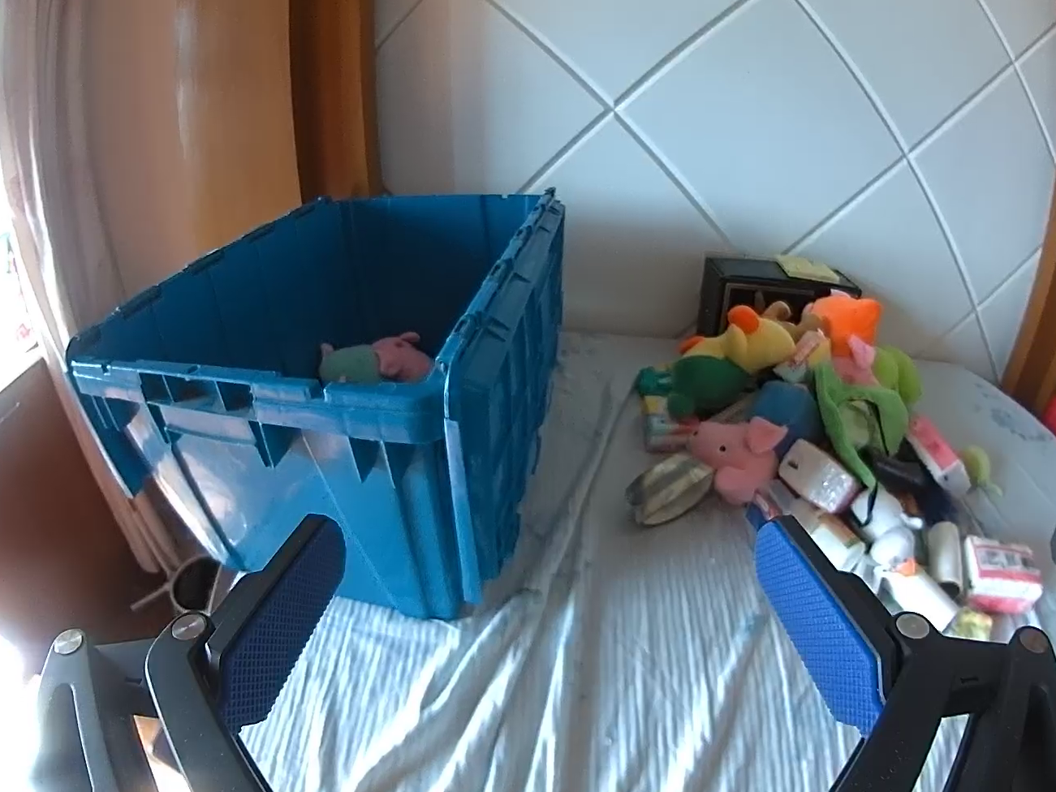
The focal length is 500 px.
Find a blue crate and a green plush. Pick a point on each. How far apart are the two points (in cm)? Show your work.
Blue crate: at (197, 384), depth ≈ 29.2 cm
Green plush: at (703, 387), depth ≈ 65.1 cm
Offset in the image plane ≈ 45.5 cm
Depth offset = 65.1 - 29.2 = 35.9 cm
Distance = √(offset in the image plane² + depth offset²) = √(45.5² + 35.9²) = 58.0 cm
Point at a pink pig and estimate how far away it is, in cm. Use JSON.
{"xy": [739, 449], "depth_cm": 56.7}
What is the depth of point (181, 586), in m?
1.043
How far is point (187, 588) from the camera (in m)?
1.047
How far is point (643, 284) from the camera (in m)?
0.968
